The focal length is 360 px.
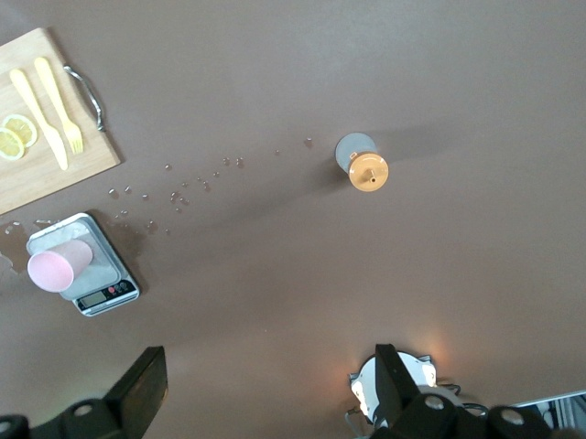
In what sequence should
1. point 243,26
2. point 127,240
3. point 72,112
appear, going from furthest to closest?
point 127,240
point 72,112
point 243,26

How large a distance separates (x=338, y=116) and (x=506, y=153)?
304 mm

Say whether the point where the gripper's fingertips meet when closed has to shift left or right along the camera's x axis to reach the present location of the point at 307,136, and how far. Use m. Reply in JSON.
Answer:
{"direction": "right", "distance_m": 0.032}

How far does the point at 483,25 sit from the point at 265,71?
352mm

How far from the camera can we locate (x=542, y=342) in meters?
0.752

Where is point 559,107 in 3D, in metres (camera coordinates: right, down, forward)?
(0.443, -0.190, 0.587)

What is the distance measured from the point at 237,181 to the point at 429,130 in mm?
353

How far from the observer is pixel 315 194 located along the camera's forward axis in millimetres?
659

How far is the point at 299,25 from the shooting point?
56.2 cm

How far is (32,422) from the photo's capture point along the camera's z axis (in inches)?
35.73

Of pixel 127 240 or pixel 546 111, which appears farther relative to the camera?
pixel 127 240

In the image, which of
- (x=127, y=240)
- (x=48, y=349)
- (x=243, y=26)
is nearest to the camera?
(x=243, y=26)

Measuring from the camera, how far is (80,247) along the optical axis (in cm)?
65.5

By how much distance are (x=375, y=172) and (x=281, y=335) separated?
17.91 inches

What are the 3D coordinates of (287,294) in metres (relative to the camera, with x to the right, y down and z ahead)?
(-0.015, 0.154, 0.737)

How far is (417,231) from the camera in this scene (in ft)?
2.219

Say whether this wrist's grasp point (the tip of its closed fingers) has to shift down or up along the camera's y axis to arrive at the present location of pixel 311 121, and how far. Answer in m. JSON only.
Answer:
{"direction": "up", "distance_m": 0.233}

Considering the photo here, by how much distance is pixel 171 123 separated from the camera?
62.6 centimetres

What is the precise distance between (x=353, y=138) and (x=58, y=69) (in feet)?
1.687

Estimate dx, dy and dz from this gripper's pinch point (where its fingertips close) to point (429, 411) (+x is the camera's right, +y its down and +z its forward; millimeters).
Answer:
(49, -6, -64)

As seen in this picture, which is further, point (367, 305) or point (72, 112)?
point (367, 305)

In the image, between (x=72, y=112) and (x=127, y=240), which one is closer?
(x=72, y=112)

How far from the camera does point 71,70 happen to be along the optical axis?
0.595 m

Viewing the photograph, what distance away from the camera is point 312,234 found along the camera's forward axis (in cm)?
68.7

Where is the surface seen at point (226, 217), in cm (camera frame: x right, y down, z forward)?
(-13.2, -0.7, 68.3)

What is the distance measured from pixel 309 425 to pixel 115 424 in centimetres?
90.0

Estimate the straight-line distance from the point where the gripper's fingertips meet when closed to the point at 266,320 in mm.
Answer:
620
